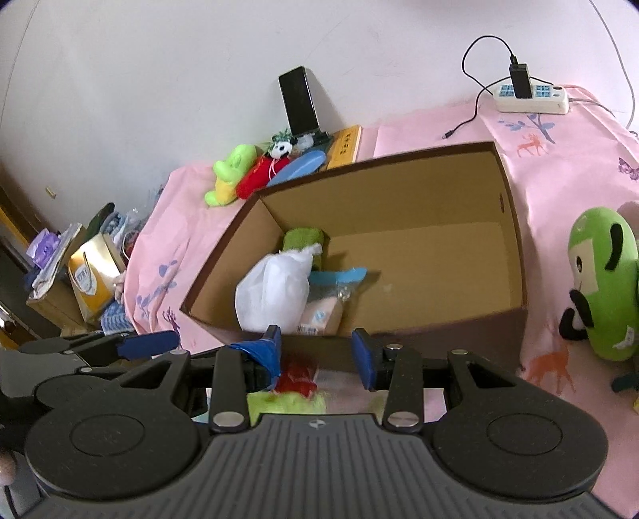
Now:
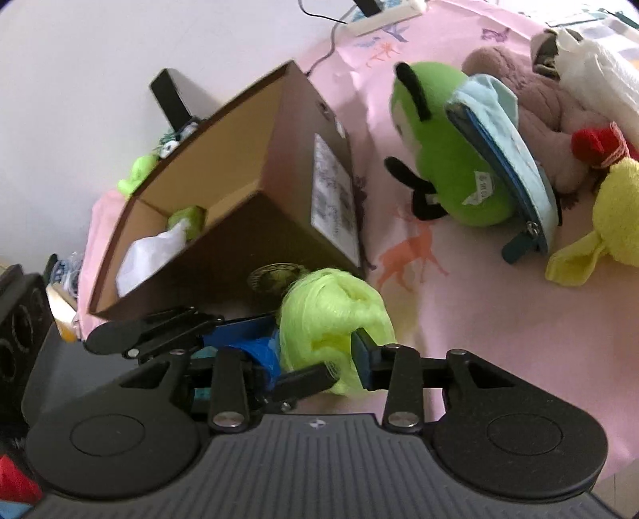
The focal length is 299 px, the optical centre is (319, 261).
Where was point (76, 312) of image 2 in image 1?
[121, 274]
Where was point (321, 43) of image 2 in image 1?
[462, 102]
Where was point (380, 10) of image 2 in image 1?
[531, 96]
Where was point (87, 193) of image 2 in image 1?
[169, 158]
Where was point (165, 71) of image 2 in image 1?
[300, 69]
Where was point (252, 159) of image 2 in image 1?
[406, 212]
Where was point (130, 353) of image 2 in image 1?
hidden
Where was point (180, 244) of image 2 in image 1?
[308, 269]
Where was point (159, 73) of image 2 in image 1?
[293, 69]
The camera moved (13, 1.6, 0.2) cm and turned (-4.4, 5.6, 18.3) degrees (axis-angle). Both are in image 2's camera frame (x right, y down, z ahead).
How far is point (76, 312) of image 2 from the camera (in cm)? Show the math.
Match in image 1: (121, 274)
Lens distortion: too large to triangulate
Estimated depth ≈ 65.1 cm
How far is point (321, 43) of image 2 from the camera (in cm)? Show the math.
Match in image 1: (462, 102)
Lens distortion: too large to triangulate
Estimated depth ≈ 54.3 cm
